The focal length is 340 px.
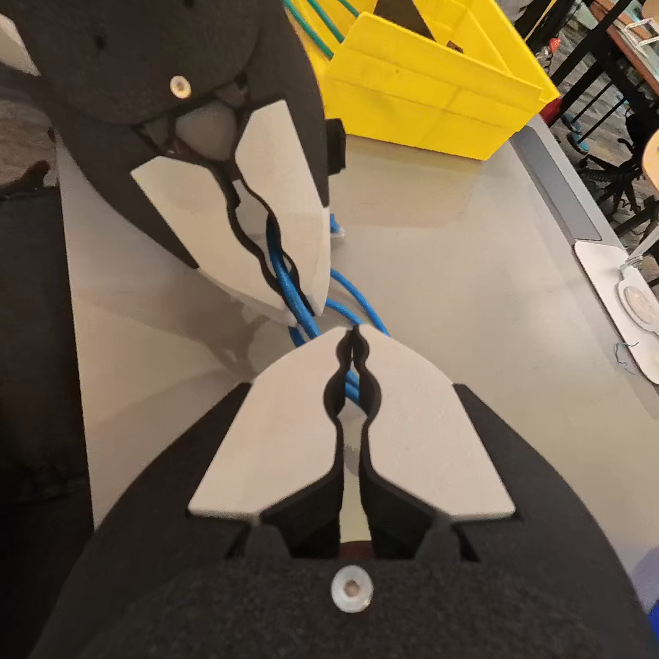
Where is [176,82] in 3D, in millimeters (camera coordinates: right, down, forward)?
(-51, -83, 126)

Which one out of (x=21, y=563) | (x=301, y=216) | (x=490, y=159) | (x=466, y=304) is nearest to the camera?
(x=301, y=216)

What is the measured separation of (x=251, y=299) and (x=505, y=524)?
13.7 cm

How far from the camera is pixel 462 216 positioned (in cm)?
39.8

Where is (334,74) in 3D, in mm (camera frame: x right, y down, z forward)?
(6, -217, 309)

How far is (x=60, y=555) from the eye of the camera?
198 mm

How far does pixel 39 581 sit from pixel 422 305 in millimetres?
315

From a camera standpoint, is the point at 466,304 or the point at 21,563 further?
the point at 466,304

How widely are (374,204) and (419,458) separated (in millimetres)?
312

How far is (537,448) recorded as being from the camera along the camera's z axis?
27.8 cm

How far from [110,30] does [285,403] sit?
0.127 m

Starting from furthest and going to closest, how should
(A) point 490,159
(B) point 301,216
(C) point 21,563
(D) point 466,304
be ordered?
(A) point 490,159 > (D) point 466,304 > (C) point 21,563 > (B) point 301,216

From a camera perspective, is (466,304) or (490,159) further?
(490,159)

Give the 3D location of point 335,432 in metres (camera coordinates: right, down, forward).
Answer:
(0.002, 0.025, 0.078)

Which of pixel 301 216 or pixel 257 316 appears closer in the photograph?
pixel 301 216

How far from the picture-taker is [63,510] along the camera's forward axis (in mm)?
208

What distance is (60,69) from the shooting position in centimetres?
11.9

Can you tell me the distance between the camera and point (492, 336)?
322 mm

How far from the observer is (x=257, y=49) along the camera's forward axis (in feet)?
0.419

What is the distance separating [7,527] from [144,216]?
0.647 feet

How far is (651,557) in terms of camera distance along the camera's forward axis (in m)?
0.270

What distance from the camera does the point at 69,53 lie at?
0.388 ft

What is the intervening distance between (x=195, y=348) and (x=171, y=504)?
157 millimetres
